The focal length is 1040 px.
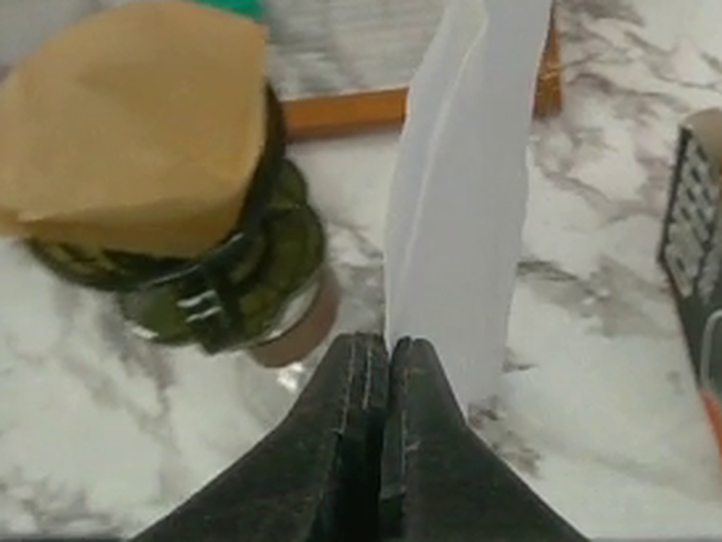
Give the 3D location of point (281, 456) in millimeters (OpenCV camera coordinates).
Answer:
(-7, 17, 98)

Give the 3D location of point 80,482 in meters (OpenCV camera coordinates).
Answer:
(-0.148, 0.112, 0.564)

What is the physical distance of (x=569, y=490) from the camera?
50.1 centimetres

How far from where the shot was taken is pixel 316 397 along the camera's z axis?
0.380 ft

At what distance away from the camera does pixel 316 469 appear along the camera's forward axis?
94mm

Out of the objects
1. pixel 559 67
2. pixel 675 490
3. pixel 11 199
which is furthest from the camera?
pixel 559 67

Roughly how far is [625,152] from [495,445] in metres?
0.182

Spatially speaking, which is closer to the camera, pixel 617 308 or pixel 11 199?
pixel 11 199

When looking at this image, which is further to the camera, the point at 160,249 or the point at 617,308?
the point at 617,308

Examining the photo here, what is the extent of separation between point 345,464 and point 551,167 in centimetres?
50.1

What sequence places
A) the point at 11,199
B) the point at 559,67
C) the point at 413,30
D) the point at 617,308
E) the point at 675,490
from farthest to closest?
the point at 413,30, the point at 559,67, the point at 617,308, the point at 675,490, the point at 11,199

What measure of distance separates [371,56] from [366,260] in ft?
0.456

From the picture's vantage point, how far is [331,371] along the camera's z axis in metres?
0.126

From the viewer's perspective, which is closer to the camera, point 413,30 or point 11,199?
point 11,199

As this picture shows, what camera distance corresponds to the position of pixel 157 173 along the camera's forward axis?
1.141ft

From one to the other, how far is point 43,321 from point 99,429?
3.16 inches

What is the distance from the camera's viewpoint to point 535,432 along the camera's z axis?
20.37 inches

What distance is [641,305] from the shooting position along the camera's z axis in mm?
532

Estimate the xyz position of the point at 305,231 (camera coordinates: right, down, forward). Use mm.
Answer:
(-22, -16, 421)

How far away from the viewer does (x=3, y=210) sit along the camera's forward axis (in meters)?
0.353

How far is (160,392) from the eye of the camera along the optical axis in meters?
0.576

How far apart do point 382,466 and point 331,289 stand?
372 millimetres

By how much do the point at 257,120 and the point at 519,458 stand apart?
24.9 centimetres
